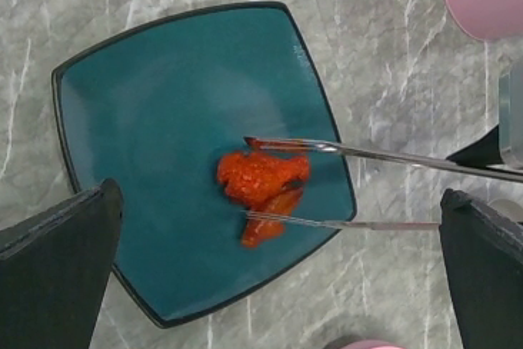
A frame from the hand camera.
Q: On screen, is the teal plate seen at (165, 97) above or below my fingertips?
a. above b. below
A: a
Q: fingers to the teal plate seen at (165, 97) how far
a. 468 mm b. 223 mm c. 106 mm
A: b
